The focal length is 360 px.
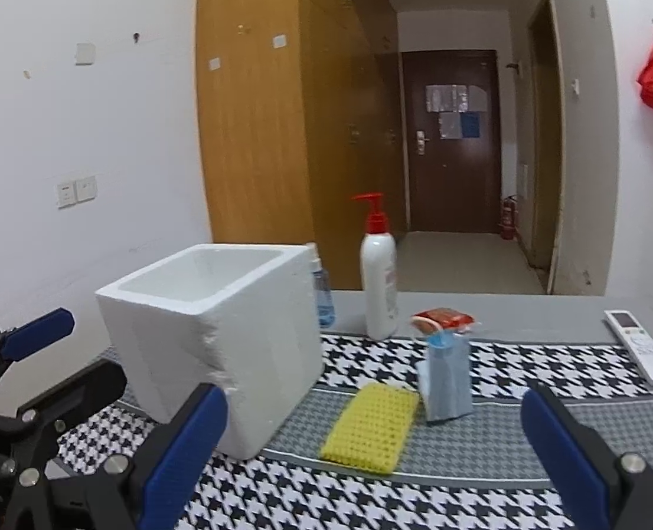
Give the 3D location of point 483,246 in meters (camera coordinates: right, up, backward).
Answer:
(1.492, 0.187, -3.239)

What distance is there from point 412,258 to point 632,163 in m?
2.242

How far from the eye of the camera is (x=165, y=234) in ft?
5.014

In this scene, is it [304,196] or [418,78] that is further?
[418,78]

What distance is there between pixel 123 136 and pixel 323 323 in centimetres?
124.5

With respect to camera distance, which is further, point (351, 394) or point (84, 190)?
point (84, 190)

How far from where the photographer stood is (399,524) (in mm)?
221

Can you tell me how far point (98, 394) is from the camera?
0.122 metres

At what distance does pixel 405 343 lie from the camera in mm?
478

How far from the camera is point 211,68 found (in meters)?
1.535

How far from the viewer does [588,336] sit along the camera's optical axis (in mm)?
411

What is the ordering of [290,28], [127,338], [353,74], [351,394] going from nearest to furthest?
[127,338], [351,394], [290,28], [353,74]

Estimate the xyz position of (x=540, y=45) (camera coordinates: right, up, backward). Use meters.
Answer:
(1.516, 1.684, -1.981)

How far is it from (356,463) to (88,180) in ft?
4.382

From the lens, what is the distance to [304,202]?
1599 mm

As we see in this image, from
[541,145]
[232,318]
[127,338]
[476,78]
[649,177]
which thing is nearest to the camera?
[232,318]

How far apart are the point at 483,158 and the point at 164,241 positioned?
3225 millimetres

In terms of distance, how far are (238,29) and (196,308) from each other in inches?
65.86

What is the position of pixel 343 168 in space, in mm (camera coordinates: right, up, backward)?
(85, 537, -1960)

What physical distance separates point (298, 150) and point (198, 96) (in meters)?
0.647

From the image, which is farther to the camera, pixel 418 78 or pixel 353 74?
pixel 418 78

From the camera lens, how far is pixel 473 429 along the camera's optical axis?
0.305 metres

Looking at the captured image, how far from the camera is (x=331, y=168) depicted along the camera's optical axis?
1796 mm
